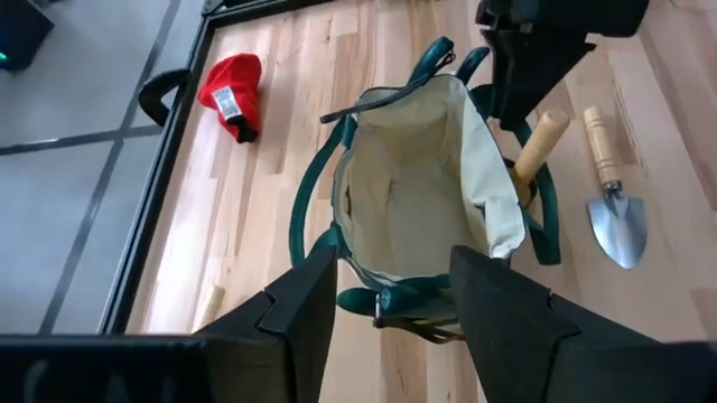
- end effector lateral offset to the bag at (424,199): 2 inches right
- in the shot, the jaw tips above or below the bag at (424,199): below
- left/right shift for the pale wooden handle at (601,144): 9 inches right
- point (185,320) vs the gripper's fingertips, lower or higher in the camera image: lower
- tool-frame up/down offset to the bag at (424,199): 3 inches down
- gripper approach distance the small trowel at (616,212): 9 inches
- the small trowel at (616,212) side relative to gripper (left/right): right
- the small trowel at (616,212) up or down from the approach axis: down
